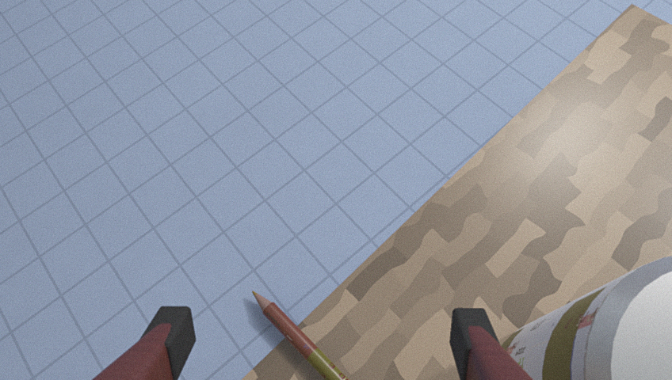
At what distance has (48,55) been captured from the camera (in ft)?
1.027

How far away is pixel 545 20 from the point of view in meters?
0.297

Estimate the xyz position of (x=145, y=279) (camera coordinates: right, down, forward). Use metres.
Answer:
(-0.101, 0.048, 0.238)

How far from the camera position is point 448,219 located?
240 millimetres

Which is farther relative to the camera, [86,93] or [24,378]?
[86,93]

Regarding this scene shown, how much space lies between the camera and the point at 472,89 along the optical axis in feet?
0.909

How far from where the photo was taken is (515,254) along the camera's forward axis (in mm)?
230

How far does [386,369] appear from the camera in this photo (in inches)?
8.29

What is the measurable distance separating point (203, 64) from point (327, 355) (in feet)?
0.664

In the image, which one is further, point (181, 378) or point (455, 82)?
point (455, 82)

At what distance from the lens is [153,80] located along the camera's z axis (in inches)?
11.70

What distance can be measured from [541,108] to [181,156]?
217 mm

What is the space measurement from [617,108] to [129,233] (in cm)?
28.9

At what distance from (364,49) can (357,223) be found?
0.403 ft

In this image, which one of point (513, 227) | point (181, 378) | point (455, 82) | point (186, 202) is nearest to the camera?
point (181, 378)

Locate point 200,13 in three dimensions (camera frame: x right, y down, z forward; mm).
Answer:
(-97, -126, 321)

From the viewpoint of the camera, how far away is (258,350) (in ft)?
0.719
